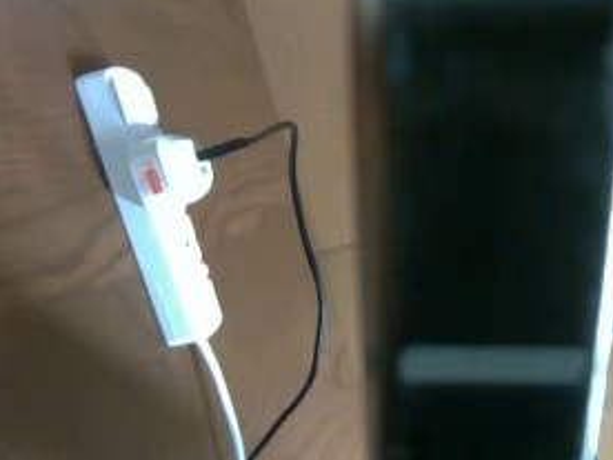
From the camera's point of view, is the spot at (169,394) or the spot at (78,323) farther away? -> The spot at (169,394)
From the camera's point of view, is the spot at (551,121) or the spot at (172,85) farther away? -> The spot at (172,85)
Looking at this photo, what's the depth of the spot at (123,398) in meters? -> 0.510 m
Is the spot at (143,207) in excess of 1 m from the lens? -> No
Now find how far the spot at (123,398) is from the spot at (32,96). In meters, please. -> 0.205 m
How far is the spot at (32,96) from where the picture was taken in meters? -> 0.517 m
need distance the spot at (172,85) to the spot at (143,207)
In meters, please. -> 0.196 m
